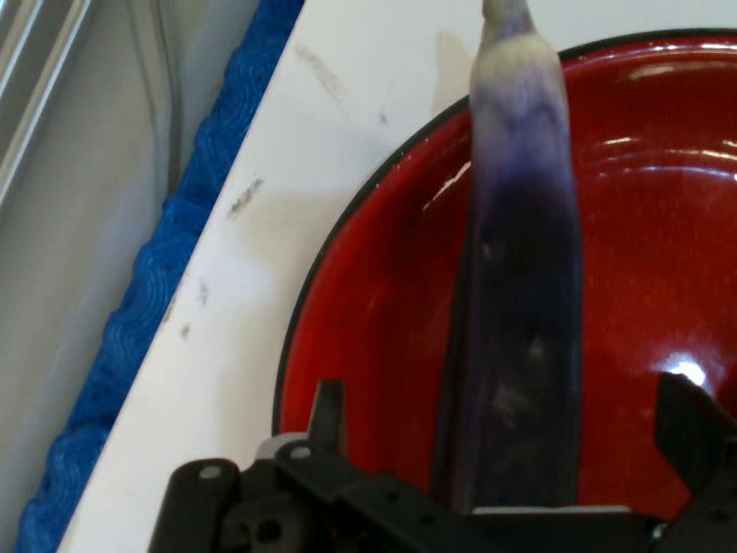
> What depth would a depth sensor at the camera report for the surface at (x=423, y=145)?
21.6 cm.
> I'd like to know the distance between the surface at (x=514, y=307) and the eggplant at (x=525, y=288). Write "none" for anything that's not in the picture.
0.6 cm.
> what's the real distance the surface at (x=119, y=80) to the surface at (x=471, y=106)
37.3 cm.
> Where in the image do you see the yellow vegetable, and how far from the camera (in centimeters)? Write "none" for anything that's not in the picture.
none
